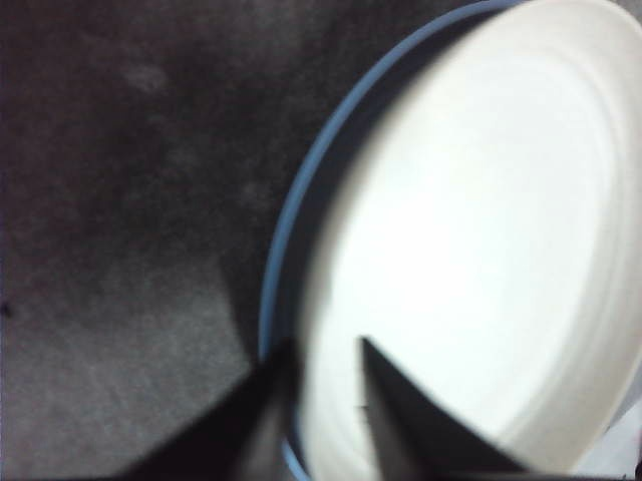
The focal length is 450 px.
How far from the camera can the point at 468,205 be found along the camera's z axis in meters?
0.160

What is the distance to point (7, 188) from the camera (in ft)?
0.363

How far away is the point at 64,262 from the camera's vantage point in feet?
0.396

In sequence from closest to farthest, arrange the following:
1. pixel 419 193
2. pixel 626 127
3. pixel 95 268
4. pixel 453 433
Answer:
1. pixel 453 433
2. pixel 95 268
3. pixel 419 193
4. pixel 626 127

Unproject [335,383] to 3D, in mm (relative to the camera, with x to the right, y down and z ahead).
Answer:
(2, 46, 148)

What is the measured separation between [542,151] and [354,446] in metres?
0.127

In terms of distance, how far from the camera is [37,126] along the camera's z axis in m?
0.111

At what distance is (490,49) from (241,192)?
8.6 cm

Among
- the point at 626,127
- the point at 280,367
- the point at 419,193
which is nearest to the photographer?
the point at 280,367

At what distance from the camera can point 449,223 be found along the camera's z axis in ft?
0.517

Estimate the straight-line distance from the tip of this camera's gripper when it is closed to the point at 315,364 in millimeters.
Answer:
21

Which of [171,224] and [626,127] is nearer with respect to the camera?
[171,224]

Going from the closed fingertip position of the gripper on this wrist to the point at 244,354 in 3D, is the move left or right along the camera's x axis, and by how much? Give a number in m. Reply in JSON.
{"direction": "left", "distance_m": 0.029}

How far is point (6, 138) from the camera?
108mm

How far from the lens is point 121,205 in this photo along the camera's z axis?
0.409 feet

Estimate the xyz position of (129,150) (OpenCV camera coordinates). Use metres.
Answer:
(-0.053, -0.024, 0.123)

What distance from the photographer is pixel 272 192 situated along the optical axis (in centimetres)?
14.6

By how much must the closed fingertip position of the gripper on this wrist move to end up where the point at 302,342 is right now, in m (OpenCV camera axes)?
(-0.009, 0.001, 0.015)

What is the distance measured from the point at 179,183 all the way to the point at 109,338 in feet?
0.159

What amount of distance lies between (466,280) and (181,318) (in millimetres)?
102

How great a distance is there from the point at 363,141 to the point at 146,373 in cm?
9.6

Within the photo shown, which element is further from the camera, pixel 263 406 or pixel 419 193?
pixel 419 193

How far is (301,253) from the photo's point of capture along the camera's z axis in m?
0.140

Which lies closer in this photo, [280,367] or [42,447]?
[280,367]

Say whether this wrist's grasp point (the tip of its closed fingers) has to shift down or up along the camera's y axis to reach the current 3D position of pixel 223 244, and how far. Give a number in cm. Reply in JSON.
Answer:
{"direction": "up", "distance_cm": 2.9}

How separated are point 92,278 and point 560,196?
0.567 ft

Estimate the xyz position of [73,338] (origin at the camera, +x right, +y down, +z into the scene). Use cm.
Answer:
(-7.0, 2.7, 12.6)
